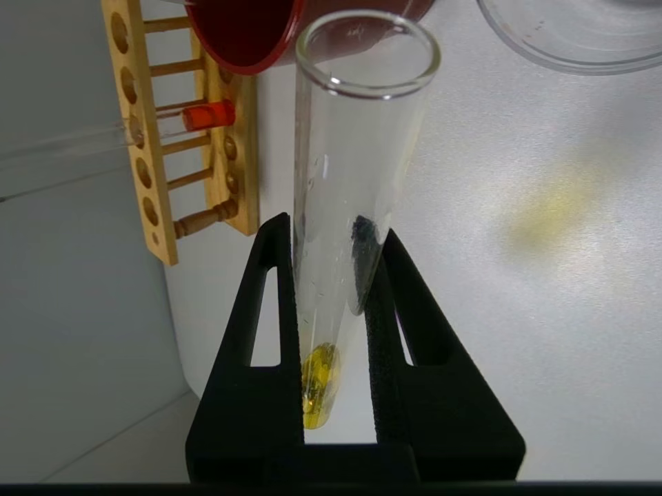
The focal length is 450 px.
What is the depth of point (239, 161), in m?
0.354
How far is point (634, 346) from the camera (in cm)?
19.0
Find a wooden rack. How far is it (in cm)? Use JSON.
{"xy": [226, 143], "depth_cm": 36.2}
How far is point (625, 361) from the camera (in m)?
0.195
